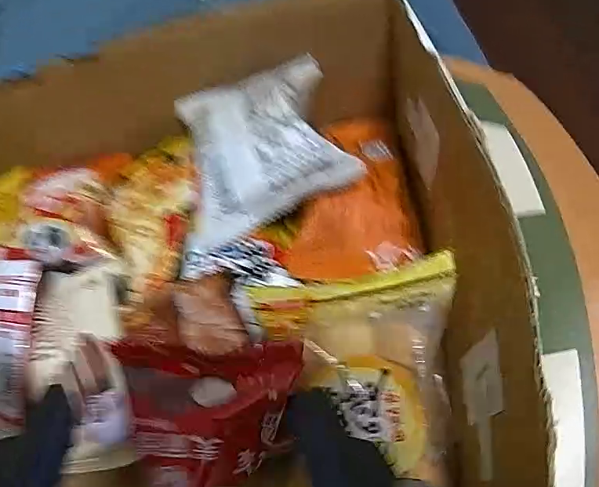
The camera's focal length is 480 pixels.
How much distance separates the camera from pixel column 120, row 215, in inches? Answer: 10.1 in
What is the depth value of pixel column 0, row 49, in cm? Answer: 91.3 cm
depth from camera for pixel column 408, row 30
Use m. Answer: 0.204 m
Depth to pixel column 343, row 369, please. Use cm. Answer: 18.2 cm
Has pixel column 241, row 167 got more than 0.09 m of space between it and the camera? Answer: yes
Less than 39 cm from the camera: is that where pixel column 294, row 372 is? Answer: yes
